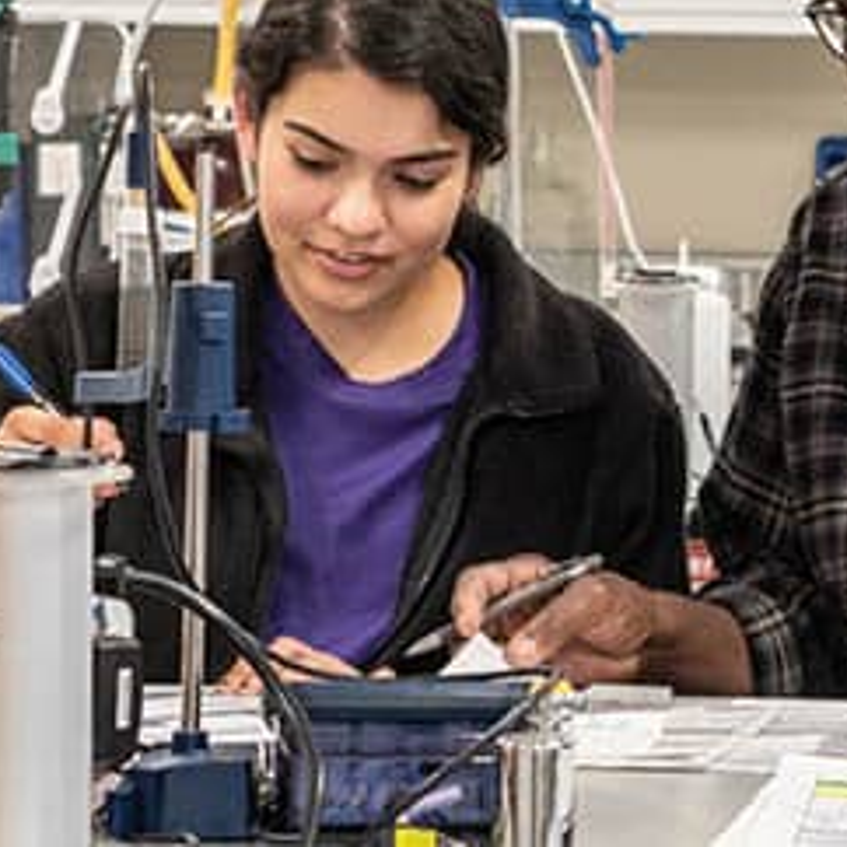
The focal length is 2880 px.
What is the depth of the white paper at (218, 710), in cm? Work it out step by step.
Edges: (140, 722), (271, 722)
True span ≈ 7.1 cm
Span in pixels = 271 - 140 = 131 px
Distance = focal length * true span / span in pixels = 2880 * 7.1 / 131 = 156.1 cm
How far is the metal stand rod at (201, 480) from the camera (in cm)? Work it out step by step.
Edges: (205, 153), (190, 738)
True span ≈ 27.4 cm
Span in pixels = sqrt((205 - 190)^2 + (738 - 153)^2) = 585 px
Distance = focal length * true span / span in pixels = 2880 * 27.4 / 585 = 134.9 cm
